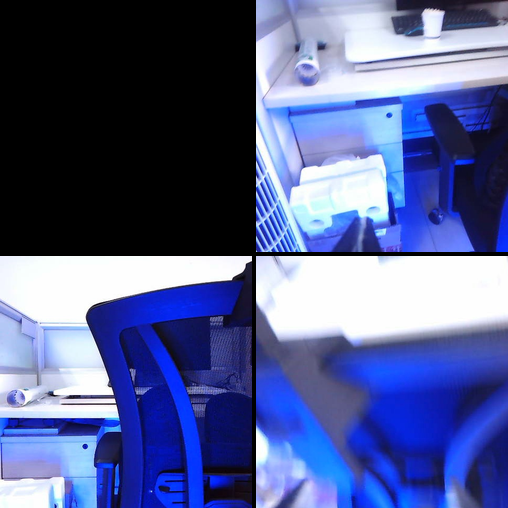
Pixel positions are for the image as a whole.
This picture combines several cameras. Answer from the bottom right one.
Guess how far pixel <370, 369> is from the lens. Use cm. 18.5
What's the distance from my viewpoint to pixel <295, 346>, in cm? 16.2
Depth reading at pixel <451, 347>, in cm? 17.4
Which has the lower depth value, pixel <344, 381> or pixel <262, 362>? pixel <262, 362>
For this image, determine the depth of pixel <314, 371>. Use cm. 17.4
